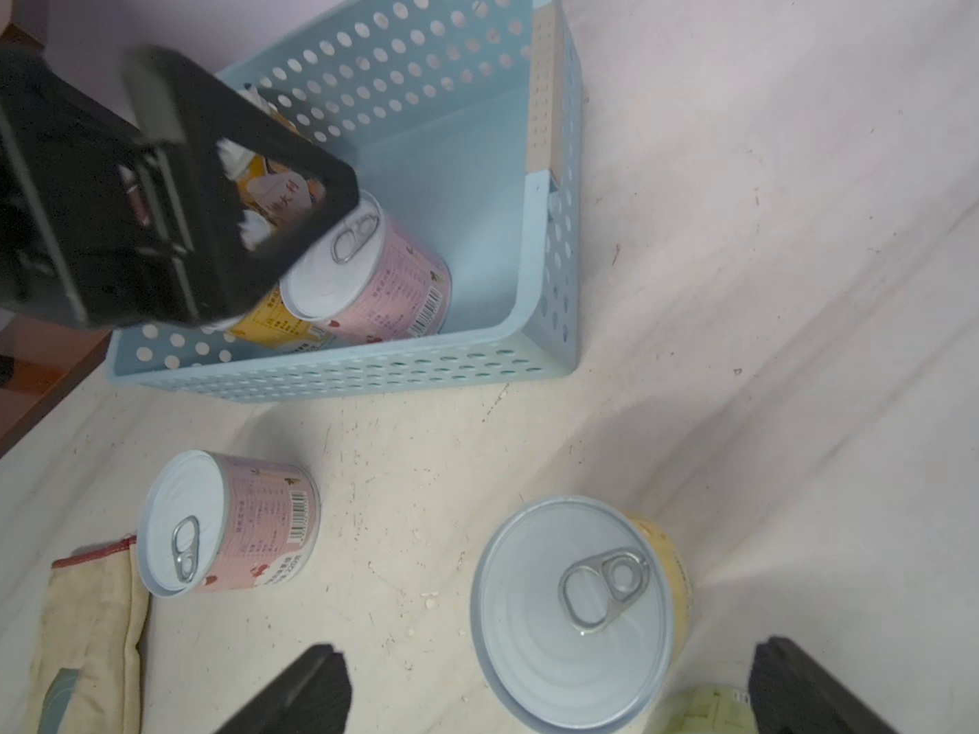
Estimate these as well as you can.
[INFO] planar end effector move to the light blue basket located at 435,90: 77 mm left, 125 mm up
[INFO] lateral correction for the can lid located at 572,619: 9 mm right
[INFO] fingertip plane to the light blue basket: 308 mm
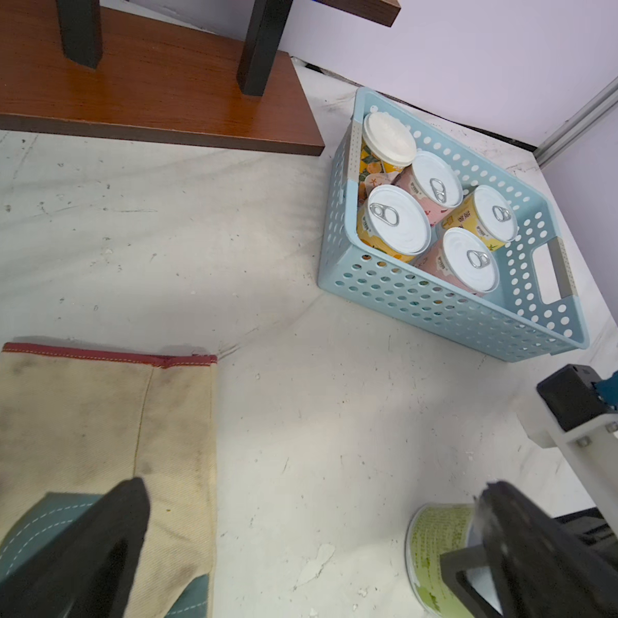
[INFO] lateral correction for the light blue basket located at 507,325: 185 mm right
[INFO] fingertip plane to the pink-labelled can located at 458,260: 275 mm
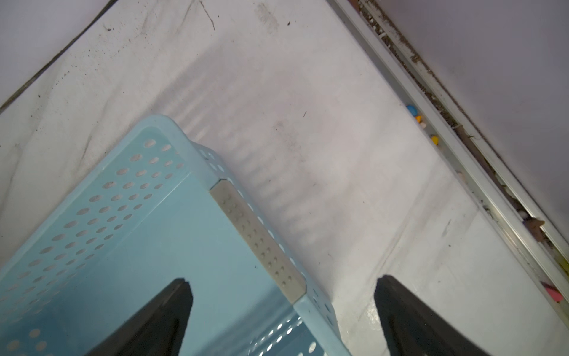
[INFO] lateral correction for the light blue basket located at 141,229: 157 mm left
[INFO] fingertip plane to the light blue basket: 109 mm
